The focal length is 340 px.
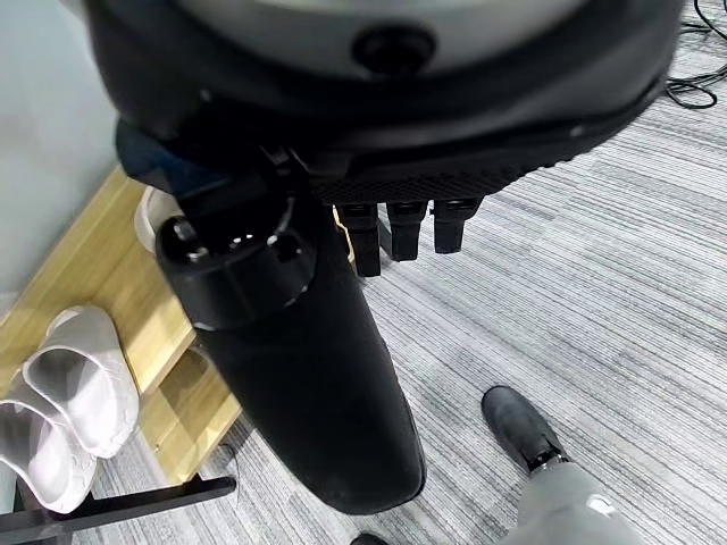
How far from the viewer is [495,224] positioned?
2.170 ft

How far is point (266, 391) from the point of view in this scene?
0.067 m

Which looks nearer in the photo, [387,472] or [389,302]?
[387,472]

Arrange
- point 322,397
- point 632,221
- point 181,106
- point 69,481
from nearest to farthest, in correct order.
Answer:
point 181,106
point 322,397
point 69,481
point 632,221

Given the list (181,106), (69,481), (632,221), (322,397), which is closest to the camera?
(181,106)

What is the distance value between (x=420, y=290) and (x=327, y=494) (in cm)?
59.9

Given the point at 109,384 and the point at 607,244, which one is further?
the point at 607,244

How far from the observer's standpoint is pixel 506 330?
594 mm

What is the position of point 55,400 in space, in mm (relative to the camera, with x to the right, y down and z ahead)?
(-359, 137, 398)

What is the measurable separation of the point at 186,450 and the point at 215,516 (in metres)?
0.155

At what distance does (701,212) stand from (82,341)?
3.025ft

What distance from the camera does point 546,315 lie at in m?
0.582

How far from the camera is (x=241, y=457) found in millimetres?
677

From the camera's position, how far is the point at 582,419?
1.705 ft

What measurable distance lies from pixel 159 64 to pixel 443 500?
64.1 cm

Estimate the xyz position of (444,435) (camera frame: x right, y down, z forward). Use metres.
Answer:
(0.136, 0.254, 0.573)

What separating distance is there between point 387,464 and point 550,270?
61.9cm

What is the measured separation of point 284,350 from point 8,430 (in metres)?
0.565

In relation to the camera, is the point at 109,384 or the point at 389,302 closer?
the point at 109,384

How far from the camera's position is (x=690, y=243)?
21.63 inches

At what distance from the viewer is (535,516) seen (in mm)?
312

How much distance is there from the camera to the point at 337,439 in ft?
0.241

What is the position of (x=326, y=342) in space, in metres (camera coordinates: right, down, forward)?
(-0.007, 0.011, 0.065)
